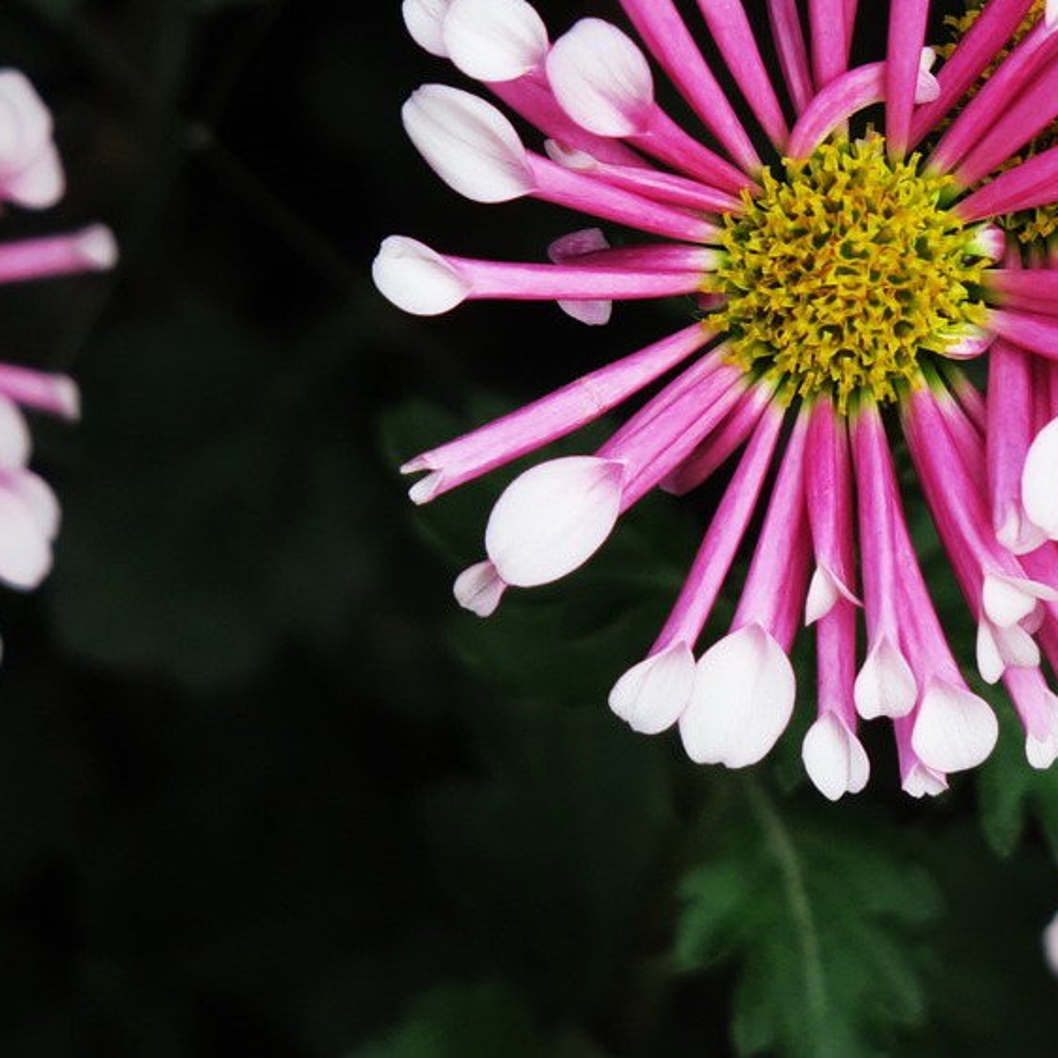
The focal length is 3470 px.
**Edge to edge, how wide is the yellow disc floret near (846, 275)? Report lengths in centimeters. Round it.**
Approx. 2cm

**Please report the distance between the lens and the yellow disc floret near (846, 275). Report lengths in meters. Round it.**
Approx. 0.25m

